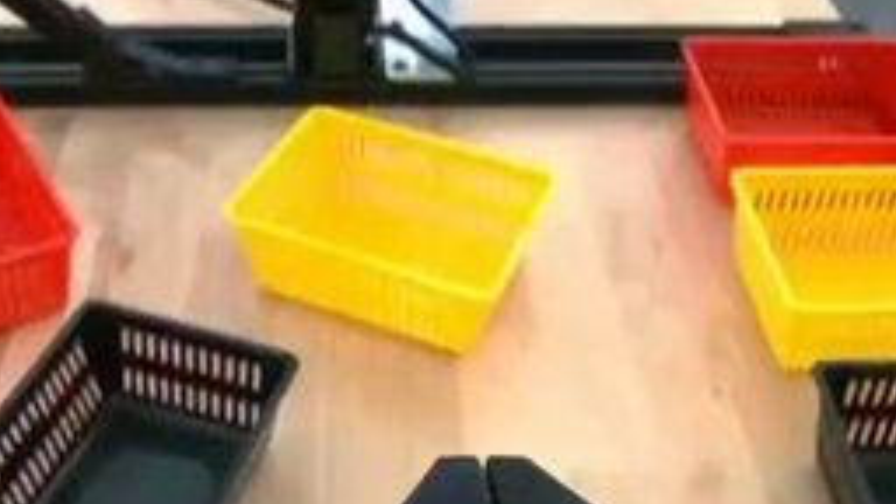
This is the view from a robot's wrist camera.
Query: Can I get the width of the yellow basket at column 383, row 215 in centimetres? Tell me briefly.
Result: 15.7 cm, roughly.
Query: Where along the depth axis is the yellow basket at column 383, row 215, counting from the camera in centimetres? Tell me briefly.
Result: About 66.5 cm from the camera.
